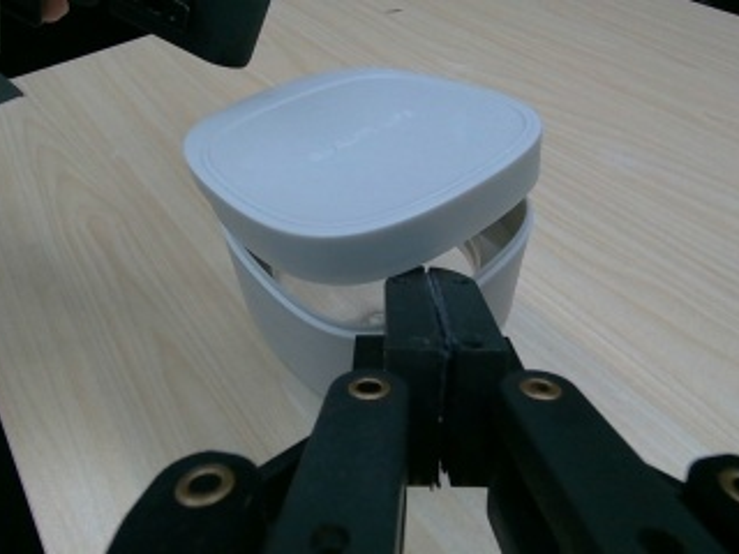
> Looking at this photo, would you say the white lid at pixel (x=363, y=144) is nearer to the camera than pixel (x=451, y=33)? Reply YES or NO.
YES
